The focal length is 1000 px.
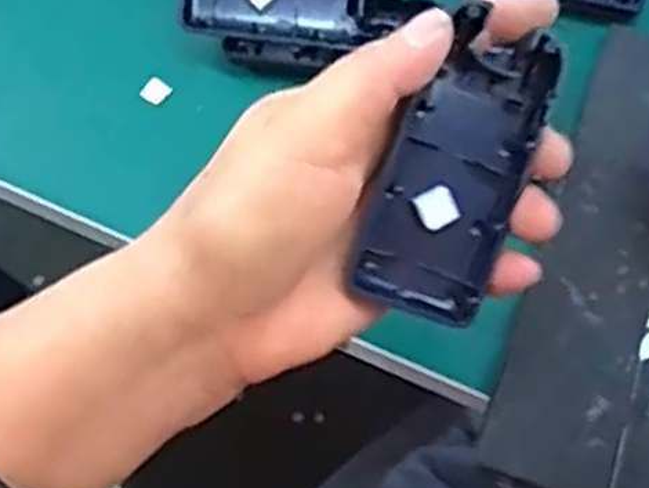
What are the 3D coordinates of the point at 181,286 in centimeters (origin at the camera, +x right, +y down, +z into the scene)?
(-3.8, 1.1, 27.3)

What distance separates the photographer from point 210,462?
1.171 meters

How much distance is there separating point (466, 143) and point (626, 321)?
10.7 centimetres

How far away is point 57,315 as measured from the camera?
288mm

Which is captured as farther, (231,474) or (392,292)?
(231,474)

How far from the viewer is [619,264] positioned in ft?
1.236

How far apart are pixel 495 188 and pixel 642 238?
0.100m

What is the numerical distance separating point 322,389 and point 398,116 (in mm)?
886

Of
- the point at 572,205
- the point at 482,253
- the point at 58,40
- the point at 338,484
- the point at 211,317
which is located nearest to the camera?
the point at 211,317

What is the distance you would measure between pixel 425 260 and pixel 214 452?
0.905 metres

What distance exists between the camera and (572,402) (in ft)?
1.164

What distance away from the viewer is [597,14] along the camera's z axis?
44.5cm

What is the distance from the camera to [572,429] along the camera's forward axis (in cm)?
35.1

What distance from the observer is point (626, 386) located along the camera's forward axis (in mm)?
358

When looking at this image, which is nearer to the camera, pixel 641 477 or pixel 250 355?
pixel 250 355

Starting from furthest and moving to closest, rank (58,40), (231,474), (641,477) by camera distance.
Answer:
(231,474), (58,40), (641,477)

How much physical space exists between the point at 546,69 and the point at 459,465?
14.26 inches

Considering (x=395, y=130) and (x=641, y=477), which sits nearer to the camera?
(x=395, y=130)

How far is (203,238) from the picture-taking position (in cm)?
27.1

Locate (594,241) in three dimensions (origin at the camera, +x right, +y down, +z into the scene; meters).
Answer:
(0.105, -0.001, 0.381)

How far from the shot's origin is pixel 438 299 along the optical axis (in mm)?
314

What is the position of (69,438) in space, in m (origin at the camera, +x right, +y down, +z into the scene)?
(-0.070, 0.054, 0.287)
